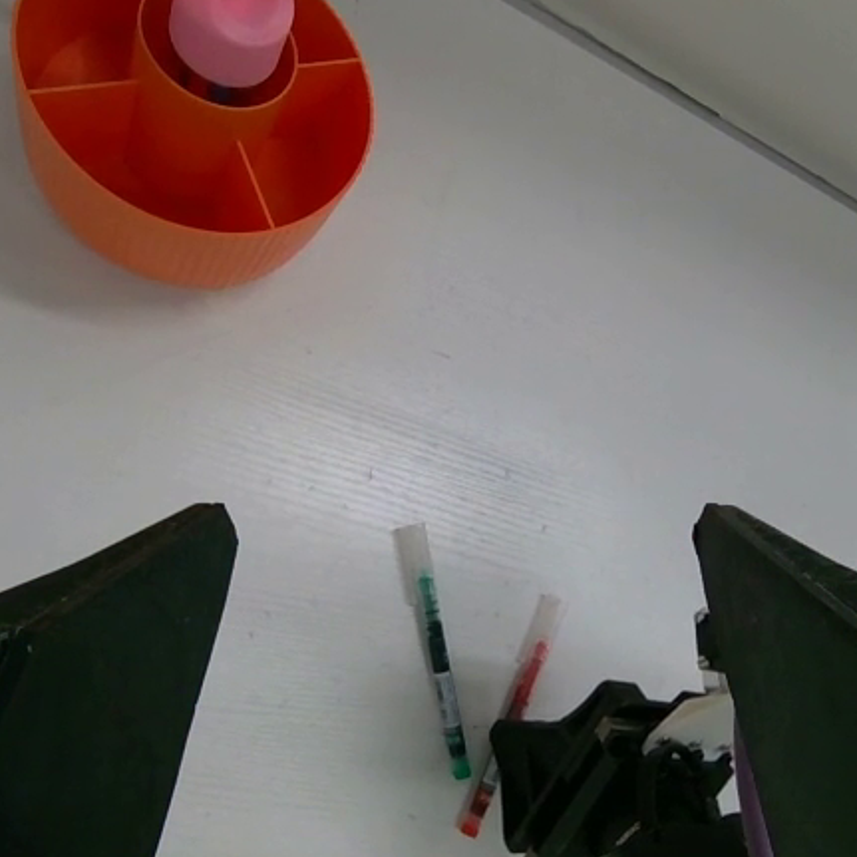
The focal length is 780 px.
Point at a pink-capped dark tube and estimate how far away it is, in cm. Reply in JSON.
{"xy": [233, 6], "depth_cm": 27.8}
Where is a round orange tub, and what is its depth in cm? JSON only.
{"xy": [193, 114], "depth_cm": 31.0}
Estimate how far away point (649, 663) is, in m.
0.50
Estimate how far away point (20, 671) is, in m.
0.08
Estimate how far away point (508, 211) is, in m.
0.52
